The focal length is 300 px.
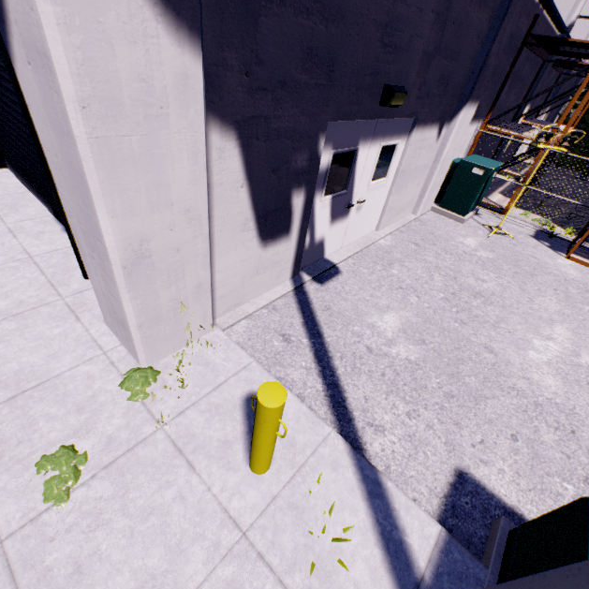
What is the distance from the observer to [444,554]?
253 centimetres

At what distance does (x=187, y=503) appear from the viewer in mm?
2551

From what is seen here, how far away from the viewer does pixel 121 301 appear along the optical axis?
2880 mm

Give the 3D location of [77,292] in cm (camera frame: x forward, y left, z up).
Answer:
(425, 306, 3)

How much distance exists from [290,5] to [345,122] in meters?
1.78

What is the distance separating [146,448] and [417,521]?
258 centimetres

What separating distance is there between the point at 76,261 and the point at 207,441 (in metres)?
3.71

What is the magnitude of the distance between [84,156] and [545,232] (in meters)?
11.4

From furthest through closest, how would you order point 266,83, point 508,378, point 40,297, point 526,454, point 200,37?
point 508,378 → point 40,297 → point 526,454 → point 266,83 → point 200,37

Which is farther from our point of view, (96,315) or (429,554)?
(96,315)

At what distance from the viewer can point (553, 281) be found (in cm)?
691

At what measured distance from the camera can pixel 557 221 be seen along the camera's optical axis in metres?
10.3

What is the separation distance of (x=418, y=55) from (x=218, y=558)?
6.79 meters

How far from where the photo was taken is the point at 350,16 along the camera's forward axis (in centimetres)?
333

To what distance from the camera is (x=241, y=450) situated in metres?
2.94

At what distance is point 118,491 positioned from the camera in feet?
8.36

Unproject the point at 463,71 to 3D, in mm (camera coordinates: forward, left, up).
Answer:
(6303, -3550, 4690)

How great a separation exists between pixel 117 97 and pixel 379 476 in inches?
149

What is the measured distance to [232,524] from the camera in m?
2.48

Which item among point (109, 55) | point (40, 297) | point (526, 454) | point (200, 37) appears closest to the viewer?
point (109, 55)

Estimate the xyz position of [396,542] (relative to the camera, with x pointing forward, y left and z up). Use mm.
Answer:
(2547, -874, -2124)

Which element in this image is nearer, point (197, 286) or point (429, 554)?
point (429, 554)
